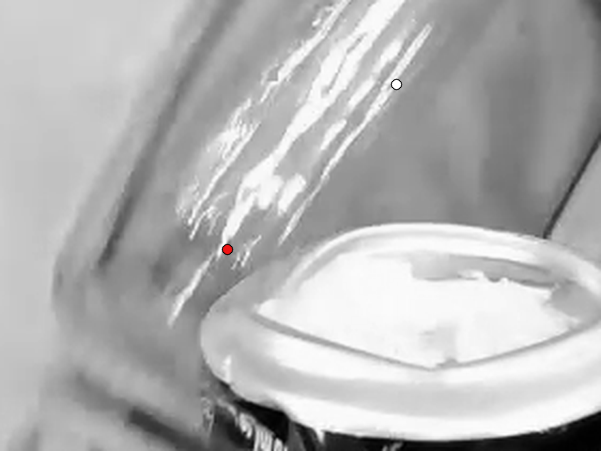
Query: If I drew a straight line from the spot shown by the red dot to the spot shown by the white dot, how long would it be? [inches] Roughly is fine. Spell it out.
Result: Five inches
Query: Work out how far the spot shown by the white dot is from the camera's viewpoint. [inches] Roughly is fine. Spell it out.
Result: Fifteen inches
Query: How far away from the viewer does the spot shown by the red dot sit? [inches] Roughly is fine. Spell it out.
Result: Fifteen inches
